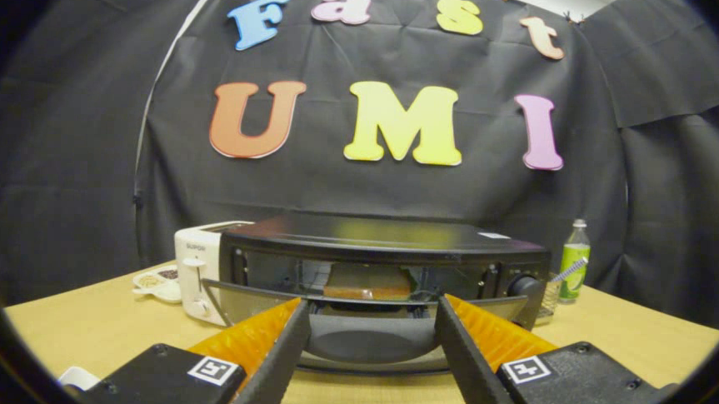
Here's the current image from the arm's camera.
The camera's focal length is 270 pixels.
From where this photo was taken, how far away is the green label at (x=571, y=257)? Use inches. Leave out the unit.
16.2

Where along the depth axis is point (x=241, y=232), counting from the camera? Use inches. Leave out the unit.
9.3

Is the shallow white dish at (x=157, y=284) nearer the camera than point (x=219, y=221) is?
Yes

